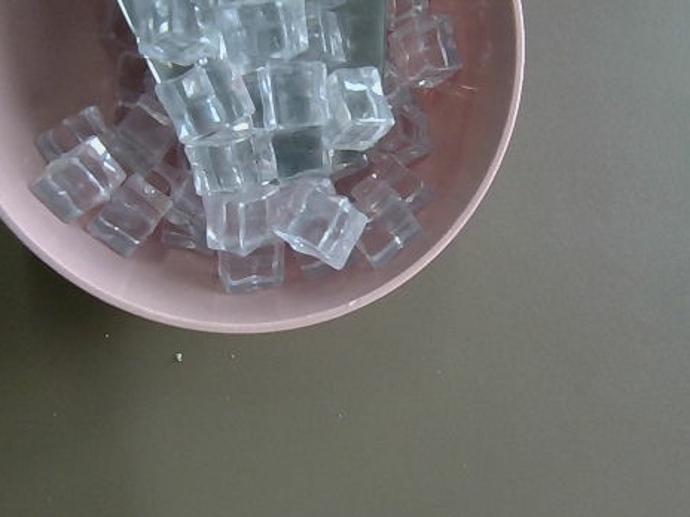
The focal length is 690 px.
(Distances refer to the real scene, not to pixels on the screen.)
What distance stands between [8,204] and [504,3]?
188mm

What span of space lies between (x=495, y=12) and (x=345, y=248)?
0.10 metres

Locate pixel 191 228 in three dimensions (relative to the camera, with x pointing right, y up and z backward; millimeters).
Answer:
(-63, 12, -282)

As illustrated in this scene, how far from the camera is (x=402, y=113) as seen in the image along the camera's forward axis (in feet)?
0.98

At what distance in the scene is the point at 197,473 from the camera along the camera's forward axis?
0.33 m

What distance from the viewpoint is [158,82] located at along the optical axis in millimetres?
243

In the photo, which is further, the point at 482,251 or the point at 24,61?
the point at 482,251

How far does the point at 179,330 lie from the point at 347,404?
0.09m

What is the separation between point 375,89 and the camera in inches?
9.76

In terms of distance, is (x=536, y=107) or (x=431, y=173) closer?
(x=431, y=173)

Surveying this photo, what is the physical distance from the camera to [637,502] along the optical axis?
0.37 m

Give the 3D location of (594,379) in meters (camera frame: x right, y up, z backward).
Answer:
(0.131, -0.064, -0.362)

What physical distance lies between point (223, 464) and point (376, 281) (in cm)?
14.5

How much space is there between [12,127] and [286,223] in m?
0.11

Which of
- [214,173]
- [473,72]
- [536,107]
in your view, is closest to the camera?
[214,173]

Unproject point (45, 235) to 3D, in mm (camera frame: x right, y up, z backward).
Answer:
(-103, 8, -237)

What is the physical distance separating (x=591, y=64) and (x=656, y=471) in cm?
21.9

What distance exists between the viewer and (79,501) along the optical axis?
0.33 m

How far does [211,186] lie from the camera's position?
0.829ft

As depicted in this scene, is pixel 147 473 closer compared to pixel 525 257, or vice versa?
pixel 147 473

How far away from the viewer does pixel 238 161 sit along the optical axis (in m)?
0.25

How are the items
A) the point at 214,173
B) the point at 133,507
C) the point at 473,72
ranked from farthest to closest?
the point at 133,507
the point at 473,72
the point at 214,173

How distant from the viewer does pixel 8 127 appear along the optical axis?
25.3 centimetres
